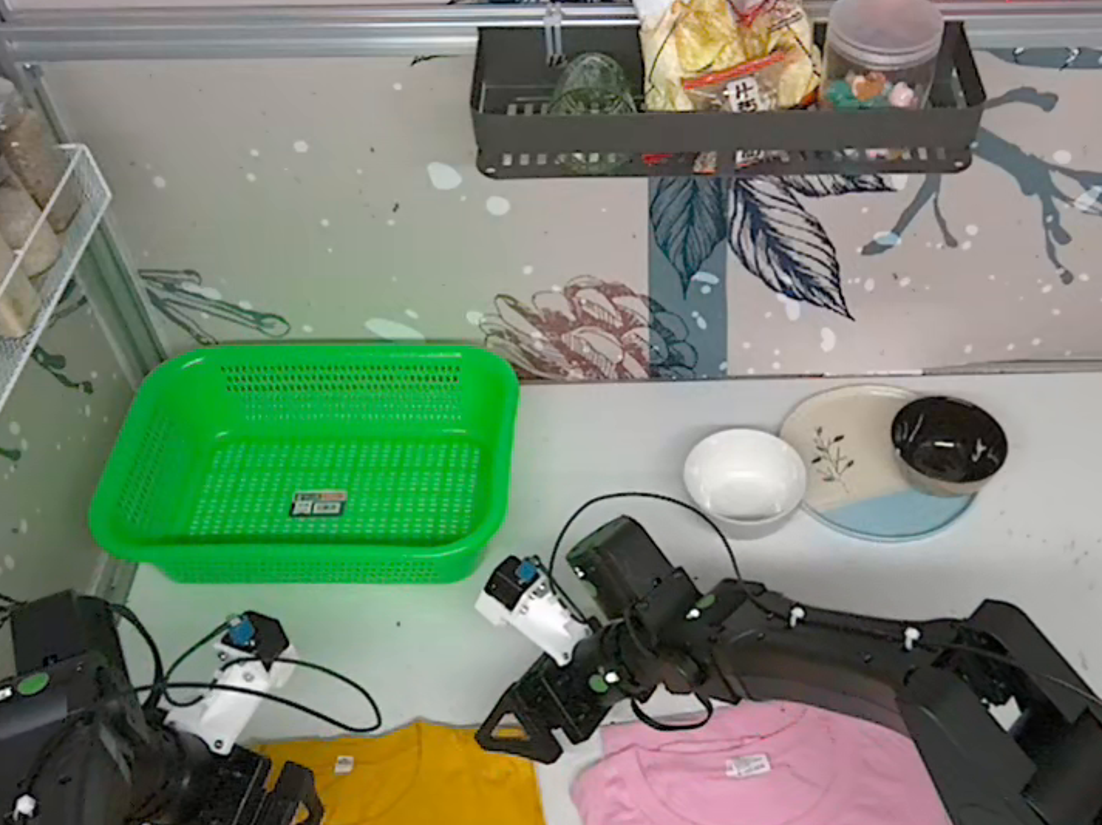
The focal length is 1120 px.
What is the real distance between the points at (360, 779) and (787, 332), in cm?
64.9
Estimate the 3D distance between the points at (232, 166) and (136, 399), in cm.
24.4
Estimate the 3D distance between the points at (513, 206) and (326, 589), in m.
0.421
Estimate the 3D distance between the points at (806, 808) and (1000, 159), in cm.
65.3
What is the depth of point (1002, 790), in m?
0.581
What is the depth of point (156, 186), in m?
1.085
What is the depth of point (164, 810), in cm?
68.0
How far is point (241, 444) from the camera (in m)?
1.183
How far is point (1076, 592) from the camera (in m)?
1.077
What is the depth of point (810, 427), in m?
1.184
